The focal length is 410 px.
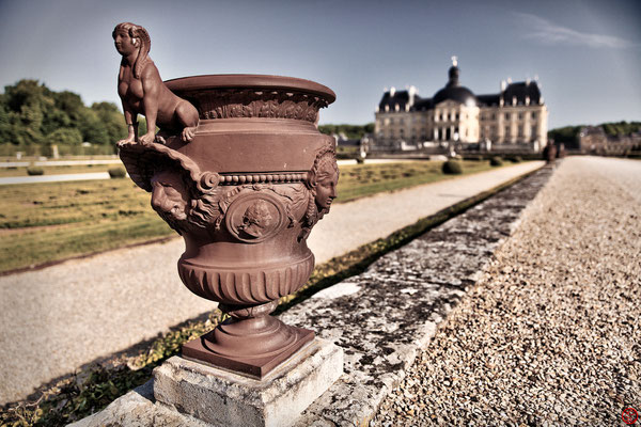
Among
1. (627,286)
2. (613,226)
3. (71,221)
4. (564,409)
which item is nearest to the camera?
(564,409)

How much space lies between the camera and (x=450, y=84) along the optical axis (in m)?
67.1

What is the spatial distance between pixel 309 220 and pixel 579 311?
2141 mm

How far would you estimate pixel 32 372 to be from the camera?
286cm

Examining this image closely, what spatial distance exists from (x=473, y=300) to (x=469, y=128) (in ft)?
223

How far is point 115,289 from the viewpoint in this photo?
14.0 feet

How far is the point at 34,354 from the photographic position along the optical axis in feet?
10.1

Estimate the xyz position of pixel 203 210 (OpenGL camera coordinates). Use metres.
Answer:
(-0.40, 0.01, -1.42)

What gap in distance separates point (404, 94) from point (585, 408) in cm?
7339

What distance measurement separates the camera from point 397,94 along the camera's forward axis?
2800 inches

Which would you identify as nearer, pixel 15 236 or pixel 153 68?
pixel 153 68

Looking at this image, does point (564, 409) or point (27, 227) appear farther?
point (27, 227)

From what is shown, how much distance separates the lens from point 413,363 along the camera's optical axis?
6.51 feet

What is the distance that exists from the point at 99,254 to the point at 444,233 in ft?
14.7

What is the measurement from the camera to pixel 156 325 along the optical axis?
346 cm

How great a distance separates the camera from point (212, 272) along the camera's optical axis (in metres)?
1.51

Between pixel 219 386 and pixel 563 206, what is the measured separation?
7.54 metres

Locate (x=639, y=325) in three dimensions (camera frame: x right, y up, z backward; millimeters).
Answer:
(1908, -668, -2455)

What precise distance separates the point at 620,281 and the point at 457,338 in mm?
1926

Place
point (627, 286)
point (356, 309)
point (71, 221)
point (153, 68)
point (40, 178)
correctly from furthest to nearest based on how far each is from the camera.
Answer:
point (40, 178) > point (71, 221) > point (627, 286) > point (356, 309) > point (153, 68)

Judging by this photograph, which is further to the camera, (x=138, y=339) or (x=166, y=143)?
(x=138, y=339)

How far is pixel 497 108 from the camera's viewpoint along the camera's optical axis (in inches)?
2653

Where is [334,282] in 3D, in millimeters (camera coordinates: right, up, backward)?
(131, -626, -3729)
